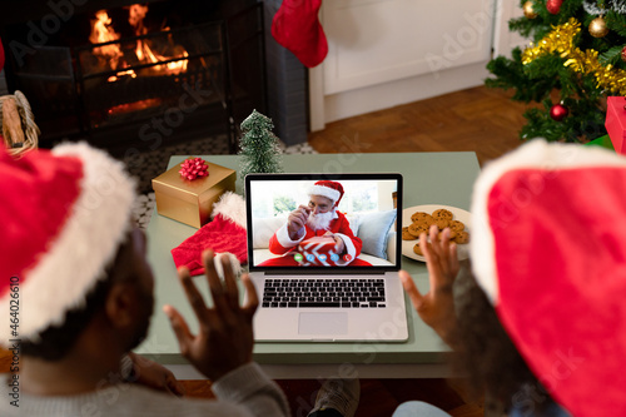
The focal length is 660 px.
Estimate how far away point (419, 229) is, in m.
1.611
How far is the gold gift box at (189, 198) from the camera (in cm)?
172.0
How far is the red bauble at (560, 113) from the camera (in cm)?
242.5
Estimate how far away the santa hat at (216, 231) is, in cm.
162.8
